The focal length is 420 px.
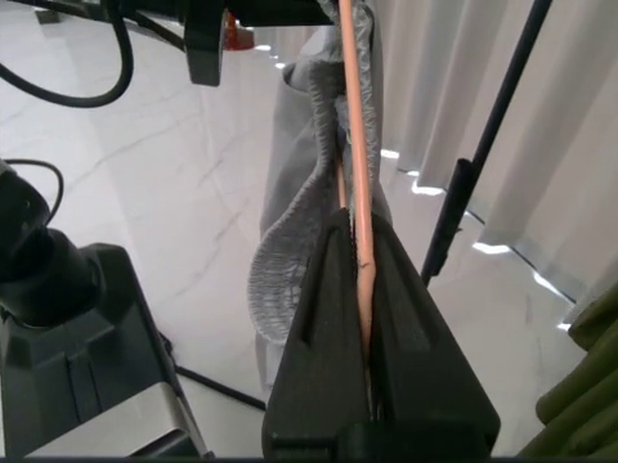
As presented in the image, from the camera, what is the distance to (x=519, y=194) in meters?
1.447

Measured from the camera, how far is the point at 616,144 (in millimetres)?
1150

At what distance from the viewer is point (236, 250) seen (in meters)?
1.531

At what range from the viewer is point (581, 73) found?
114.7 centimetres

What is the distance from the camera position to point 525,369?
125.4cm

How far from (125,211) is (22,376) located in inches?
50.97

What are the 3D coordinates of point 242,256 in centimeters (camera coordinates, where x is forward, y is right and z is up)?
(151.0, -23.8, -8.9)

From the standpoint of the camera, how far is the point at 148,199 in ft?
5.560

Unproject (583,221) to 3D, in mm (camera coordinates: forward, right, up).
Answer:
(1300, 875, 31)

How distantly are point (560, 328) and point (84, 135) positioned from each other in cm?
213.5

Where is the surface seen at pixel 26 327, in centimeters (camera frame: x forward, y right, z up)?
(45.7, -30.8, -10.5)

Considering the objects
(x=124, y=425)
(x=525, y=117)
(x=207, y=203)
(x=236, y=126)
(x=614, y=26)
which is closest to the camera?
(x=124, y=425)

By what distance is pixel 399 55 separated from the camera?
1724mm

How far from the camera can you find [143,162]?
73.36 inches

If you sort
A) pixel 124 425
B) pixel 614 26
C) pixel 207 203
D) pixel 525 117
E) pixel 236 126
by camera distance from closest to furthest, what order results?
pixel 124 425 < pixel 614 26 < pixel 525 117 < pixel 207 203 < pixel 236 126

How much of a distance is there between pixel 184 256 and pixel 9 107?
1.438m

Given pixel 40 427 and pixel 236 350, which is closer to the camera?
pixel 40 427

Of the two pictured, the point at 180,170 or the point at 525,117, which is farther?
the point at 180,170

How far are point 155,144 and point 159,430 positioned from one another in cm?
178.2

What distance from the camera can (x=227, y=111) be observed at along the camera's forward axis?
2.221 metres

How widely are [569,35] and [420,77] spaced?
1.991 ft

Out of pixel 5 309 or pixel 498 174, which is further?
pixel 498 174

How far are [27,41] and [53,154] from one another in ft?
4.644
